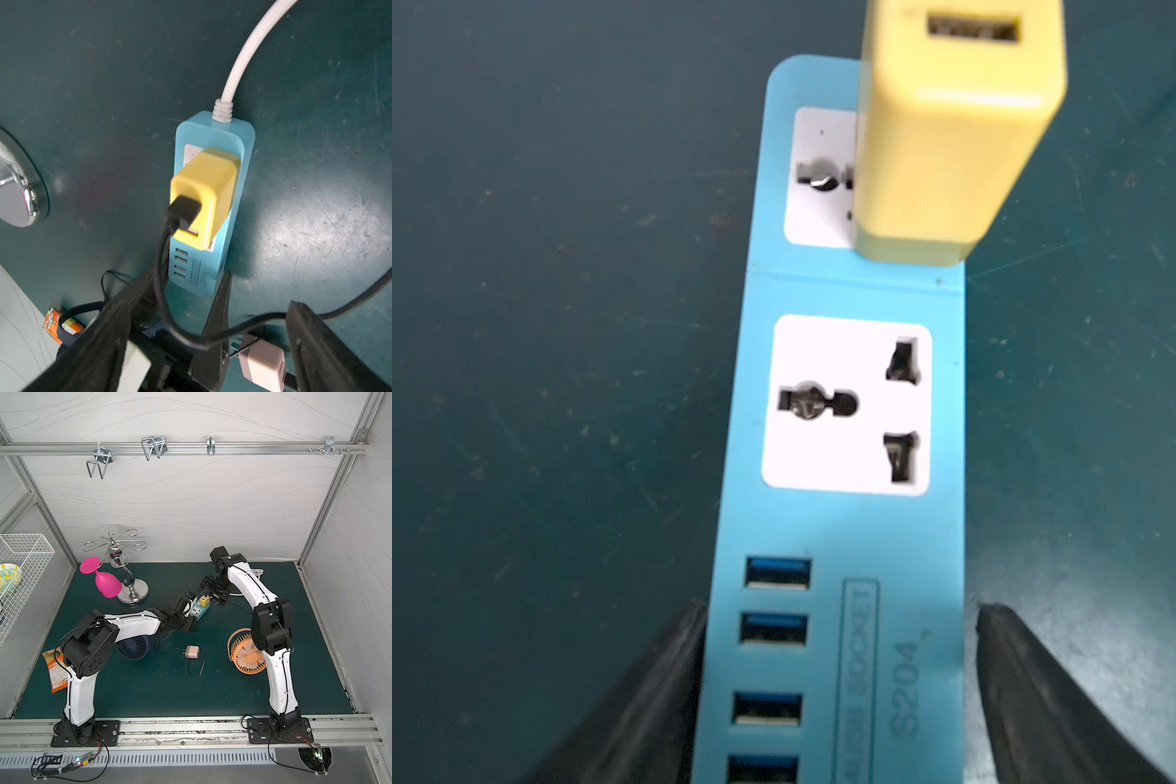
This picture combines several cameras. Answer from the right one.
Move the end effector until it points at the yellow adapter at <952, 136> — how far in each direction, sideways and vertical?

Right: 0.015 m / up: 0.089 m

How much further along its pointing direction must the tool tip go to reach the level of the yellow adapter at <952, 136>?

0.009 m

